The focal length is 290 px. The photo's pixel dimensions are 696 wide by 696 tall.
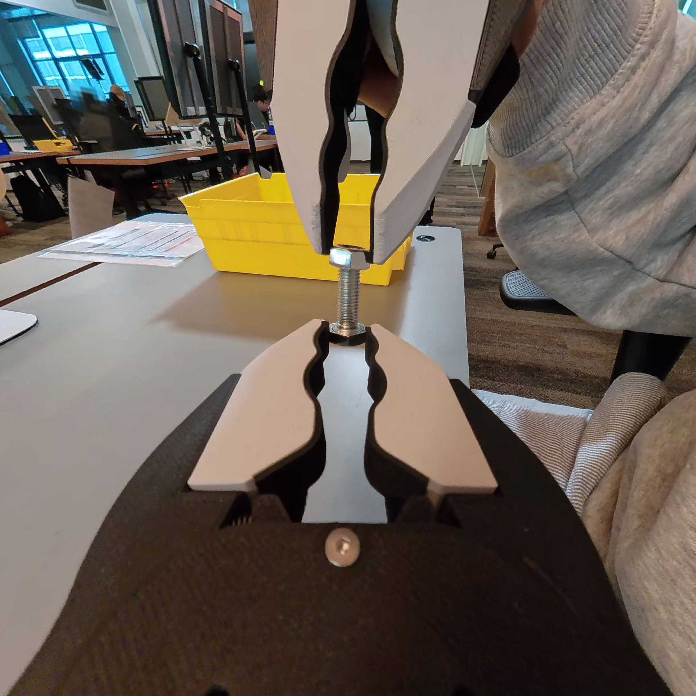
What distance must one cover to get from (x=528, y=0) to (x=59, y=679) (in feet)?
0.56

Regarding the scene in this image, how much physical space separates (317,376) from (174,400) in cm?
19.7

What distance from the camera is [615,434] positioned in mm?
254

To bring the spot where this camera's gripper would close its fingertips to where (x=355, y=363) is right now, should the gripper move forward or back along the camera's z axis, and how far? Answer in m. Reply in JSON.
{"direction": "forward", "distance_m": 0.130}

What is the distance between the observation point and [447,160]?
0.10 meters

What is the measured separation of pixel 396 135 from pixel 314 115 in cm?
3.0

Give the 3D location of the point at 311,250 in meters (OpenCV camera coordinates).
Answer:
(-0.047, -0.126, 0.378)

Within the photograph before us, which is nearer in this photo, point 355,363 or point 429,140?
point 429,140

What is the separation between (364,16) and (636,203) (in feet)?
0.69

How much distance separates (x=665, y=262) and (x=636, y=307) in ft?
0.12

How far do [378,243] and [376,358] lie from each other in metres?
0.04

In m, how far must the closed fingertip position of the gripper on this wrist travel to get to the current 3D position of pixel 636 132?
0.20

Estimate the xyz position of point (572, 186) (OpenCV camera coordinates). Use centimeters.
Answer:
(15.0, -10.7, 19.4)

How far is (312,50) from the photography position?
3.81 inches

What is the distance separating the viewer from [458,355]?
0.28 metres

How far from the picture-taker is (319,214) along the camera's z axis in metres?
0.11

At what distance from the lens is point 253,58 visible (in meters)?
4.63

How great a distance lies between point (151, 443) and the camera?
8.37 inches

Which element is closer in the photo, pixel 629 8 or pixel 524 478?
pixel 524 478

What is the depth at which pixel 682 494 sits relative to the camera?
0.14 metres

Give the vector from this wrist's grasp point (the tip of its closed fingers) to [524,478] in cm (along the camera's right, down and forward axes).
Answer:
(4.1, 3.8, -7.9)

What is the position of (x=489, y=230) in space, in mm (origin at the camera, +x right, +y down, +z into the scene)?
(1246, -1036, 2571)

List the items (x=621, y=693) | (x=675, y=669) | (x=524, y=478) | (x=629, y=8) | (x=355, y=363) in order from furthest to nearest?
(x=355, y=363) → (x=629, y=8) → (x=675, y=669) → (x=524, y=478) → (x=621, y=693)

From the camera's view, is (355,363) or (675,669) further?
(355,363)

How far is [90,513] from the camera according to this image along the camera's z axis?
6.92 inches

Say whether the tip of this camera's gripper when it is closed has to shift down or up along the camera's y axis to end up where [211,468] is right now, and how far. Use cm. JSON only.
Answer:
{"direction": "down", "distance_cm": 3.7}

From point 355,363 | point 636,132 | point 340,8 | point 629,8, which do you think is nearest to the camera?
point 340,8
